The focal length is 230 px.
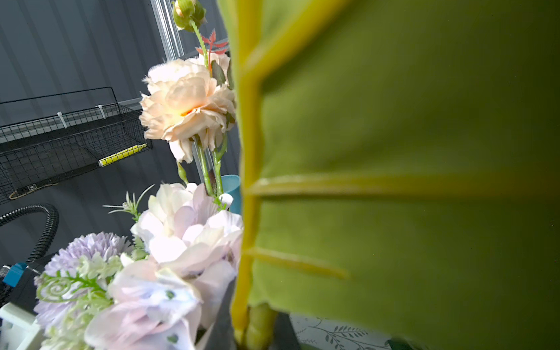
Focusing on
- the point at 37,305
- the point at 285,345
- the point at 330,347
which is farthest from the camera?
the point at 330,347

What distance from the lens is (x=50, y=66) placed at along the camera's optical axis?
46.2 cm

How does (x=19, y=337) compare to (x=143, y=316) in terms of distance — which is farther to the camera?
(x=19, y=337)

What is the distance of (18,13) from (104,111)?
0.238 metres

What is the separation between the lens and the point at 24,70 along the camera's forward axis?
427 millimetres

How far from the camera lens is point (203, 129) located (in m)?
0.158

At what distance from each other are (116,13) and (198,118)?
0.691 metres

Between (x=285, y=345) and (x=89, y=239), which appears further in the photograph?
(x=89, y=239)

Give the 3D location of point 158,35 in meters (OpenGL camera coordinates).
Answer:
(-0.391, 0.419, -0.663)

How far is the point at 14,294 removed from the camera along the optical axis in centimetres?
14.0

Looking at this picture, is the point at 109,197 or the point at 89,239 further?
the point at 109,197

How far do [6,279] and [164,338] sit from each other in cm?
15.2

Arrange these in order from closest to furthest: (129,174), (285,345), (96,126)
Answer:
(285,345)
(96,126)
(129,174)

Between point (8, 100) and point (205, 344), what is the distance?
696 mm

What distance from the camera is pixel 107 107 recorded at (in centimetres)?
55.7

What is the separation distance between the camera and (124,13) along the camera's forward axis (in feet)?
1.892

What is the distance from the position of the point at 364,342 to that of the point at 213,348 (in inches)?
14.76

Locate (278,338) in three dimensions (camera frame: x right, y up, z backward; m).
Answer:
(-0.001, -0.044, -0.067)

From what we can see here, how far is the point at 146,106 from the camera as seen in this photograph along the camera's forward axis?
5.99 inches

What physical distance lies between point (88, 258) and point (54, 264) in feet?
0.076

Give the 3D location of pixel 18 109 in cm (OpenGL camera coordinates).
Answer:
(-58.0, 13.6, -42.7)

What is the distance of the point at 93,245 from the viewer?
0.613 feet

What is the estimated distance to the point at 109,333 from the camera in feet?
0.312
